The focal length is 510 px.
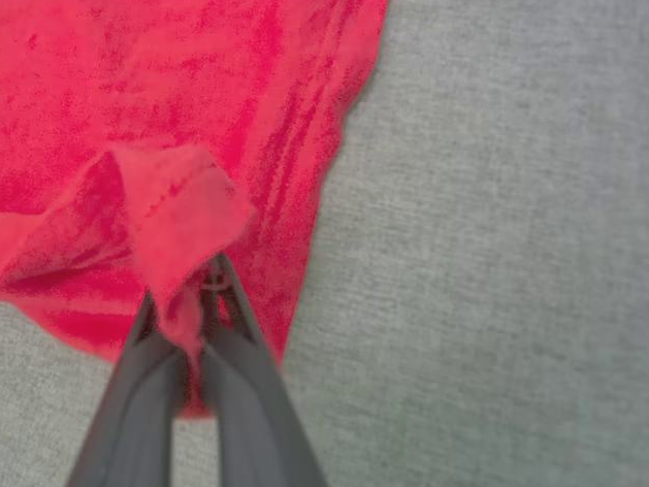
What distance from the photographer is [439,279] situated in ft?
0.506

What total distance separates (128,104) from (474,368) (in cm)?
13.1

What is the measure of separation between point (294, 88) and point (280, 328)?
0.075 m

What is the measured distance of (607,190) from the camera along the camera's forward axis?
0.162 meters

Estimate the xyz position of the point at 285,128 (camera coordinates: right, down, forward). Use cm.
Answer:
(-1.2, -3.6, 15.9)

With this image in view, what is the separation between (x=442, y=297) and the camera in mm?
153

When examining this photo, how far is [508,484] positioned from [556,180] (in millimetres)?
83

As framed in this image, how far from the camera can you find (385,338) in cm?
15.0

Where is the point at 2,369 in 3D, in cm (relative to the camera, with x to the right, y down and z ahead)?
(-10.3, 4.2, 14.5)

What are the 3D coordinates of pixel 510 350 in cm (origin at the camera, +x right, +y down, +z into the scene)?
(4.7, 2.8, 15.1)

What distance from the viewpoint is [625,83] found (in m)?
0.171

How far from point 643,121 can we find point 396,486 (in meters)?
0.124

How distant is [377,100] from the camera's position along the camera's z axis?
0.167 metres

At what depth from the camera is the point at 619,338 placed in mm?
152

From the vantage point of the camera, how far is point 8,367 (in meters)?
0.145

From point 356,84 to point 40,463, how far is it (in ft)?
0.506

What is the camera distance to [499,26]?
0.577 ft

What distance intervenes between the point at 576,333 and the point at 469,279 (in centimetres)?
2.9
